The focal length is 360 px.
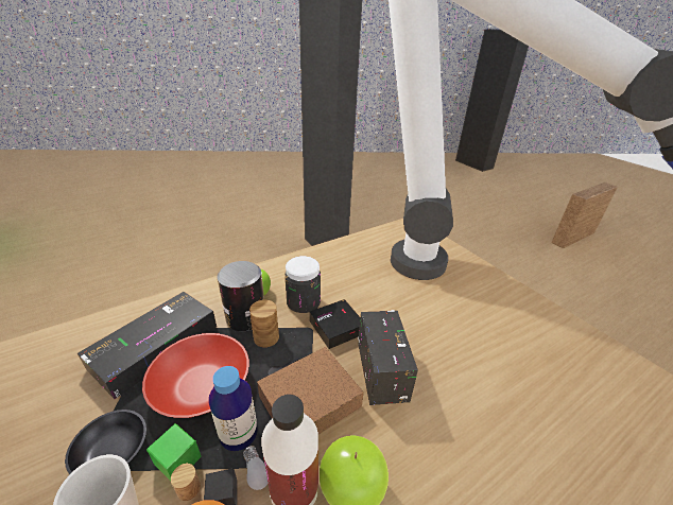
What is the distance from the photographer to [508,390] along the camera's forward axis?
55.9 cm

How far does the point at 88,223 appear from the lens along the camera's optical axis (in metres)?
2.375

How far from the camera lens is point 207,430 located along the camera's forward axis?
1.613 feet

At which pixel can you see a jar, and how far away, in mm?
[303, 284], 644 mm

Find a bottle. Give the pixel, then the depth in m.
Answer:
[291,454], 0.342 m

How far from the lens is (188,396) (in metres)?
0.529

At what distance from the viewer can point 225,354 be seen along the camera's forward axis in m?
0.583

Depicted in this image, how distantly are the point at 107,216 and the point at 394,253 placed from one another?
7.813 feet

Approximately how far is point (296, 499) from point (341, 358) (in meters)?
0.241

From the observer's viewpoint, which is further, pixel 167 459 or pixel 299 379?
pixel 299 379

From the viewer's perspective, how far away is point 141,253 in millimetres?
2107

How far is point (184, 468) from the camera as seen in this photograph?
0.420 m

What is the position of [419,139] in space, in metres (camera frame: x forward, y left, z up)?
(0.648, -0.152, 0.205)

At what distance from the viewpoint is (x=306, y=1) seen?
1.542 metres

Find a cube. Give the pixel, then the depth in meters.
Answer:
(222, 487), 0.405 meters

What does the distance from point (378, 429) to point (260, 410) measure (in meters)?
0.172

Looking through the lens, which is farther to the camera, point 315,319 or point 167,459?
point 315,319

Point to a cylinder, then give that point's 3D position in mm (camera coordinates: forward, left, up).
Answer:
(186, 482), at (408, 173, -265)

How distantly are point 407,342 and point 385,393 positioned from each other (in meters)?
0.080

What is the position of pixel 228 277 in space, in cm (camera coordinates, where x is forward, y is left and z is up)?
(59.8, 18.1, -4.3)

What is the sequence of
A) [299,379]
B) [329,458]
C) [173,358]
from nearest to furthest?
[329,458]
[299,379]
[173,358]
